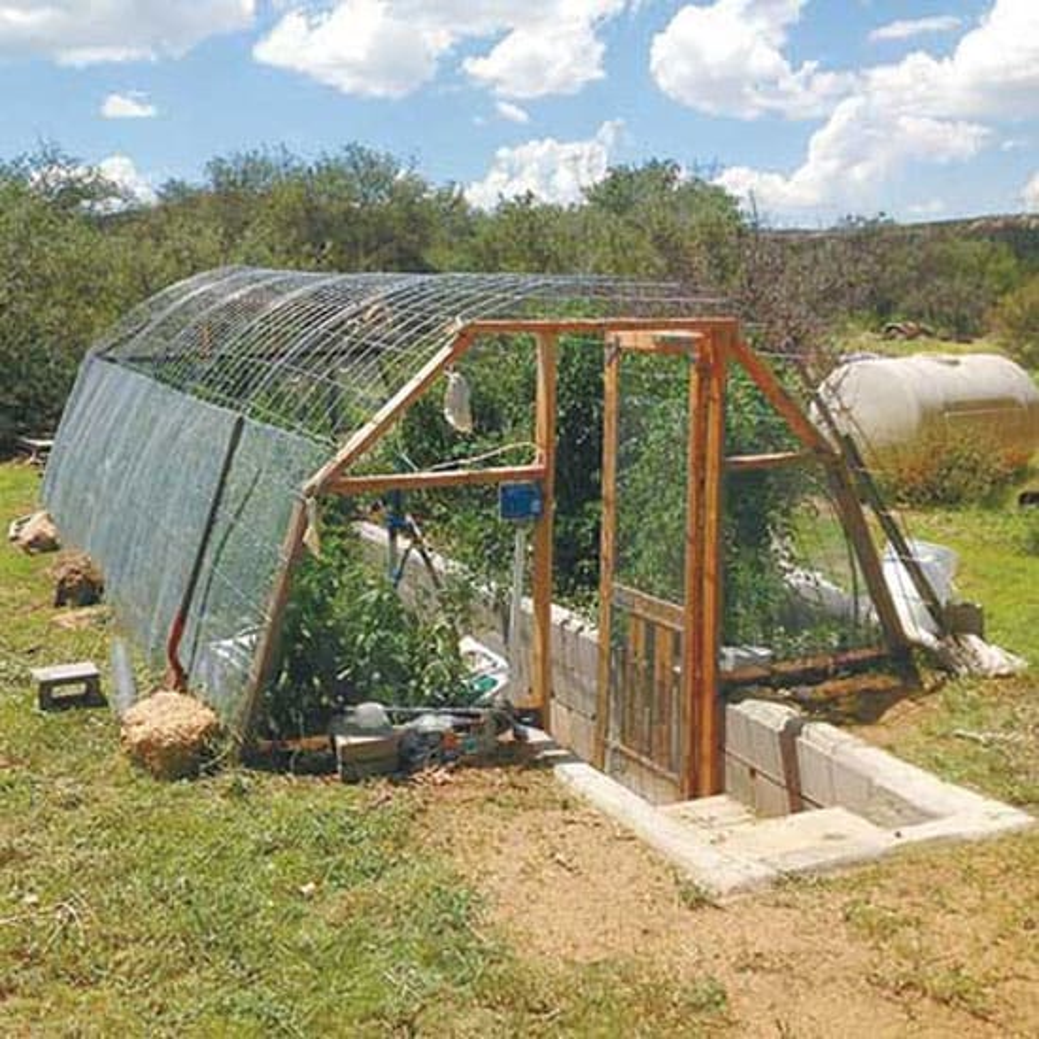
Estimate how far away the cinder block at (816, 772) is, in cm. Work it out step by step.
Edge pixels: (802, 735), (813, 807)
Physical size ≈ 36.6 cm
Size in the image = √((813 - 802)² + (807 - 735)²) = 73 px
Focal length ≈ 1290 px
Distance from the camera = focal length · physical size / size in the image = 1290 · 36.6 / 73 = 646.8 cm
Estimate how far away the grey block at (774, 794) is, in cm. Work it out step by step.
Edge pixels: (764, 776), (764, 817)
Physical size ≈ 21.4 cm
Size in the image = 817 - 776 = 41 px
Distance from the camera = focal length · physical size / size in the image = 1290 · 21.4 / 41 = 673.3 cm
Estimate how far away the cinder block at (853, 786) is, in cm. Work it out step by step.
Edge pixels: (834, 763), (867, 816)
Physical size ≈ 30.3 cm
Size in the image = √((867 - 834)² + (816 - 763)²) = 62 px
Distance from the camera = focal length · physical size / size in the image = 1290 · 30.3 / 62 = 630.4 cm
